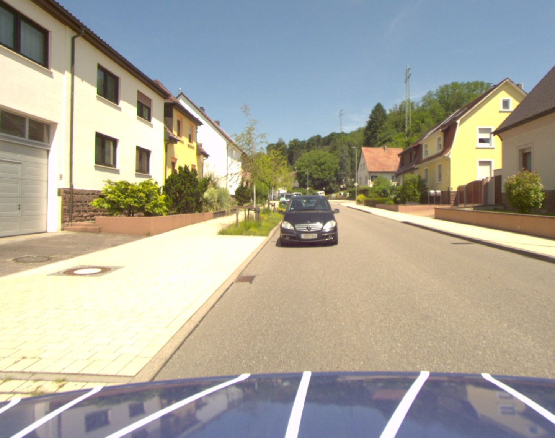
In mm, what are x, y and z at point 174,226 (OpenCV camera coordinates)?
(-4072, 270, 14640)

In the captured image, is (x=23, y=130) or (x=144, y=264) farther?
(x=23, y=130)

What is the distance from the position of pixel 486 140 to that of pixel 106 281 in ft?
103

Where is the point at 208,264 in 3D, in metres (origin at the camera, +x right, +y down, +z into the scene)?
(-1.60, 1.06, 8.62)

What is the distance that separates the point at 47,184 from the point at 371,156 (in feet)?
216

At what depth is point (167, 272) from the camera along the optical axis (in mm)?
7662

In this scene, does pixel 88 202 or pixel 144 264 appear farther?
pixel 88 202

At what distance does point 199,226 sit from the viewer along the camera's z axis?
17.5m

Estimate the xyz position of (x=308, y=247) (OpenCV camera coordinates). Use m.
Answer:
(1.06, 0.90, 11.24)

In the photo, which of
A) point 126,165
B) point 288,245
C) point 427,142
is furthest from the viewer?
point 427,142

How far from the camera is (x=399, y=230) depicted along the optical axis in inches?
623

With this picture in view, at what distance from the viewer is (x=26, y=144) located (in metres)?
11.1

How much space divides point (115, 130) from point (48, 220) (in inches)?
200

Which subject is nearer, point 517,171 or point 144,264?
point 144,264

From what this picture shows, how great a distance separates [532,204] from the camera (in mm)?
12610

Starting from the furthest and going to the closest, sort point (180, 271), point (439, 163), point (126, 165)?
point (439, 163) → point (126, 165) → point (180, 271)

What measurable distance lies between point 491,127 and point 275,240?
22.4 metres

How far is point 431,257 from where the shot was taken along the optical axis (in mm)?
8849

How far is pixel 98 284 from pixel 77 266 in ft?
6.34

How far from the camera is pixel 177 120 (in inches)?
892

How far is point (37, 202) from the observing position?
11819mm

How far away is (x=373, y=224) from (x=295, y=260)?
36.1 feet

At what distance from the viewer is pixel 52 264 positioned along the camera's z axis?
27.3 feet
